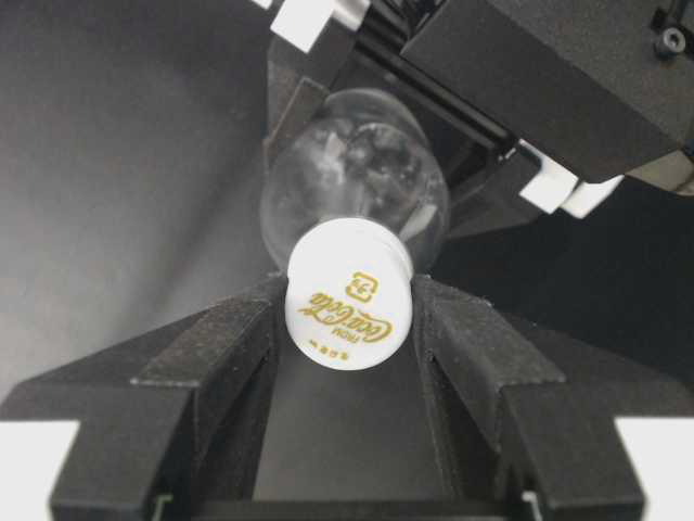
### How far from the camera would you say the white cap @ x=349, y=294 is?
0.155 m

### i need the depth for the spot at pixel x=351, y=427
0.398 m

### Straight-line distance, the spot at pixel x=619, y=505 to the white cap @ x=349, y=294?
0.085 m

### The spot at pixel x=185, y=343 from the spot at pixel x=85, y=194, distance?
0.275 m

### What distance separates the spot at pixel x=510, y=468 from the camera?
0.090 m

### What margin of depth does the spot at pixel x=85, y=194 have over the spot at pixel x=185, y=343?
0.249 m

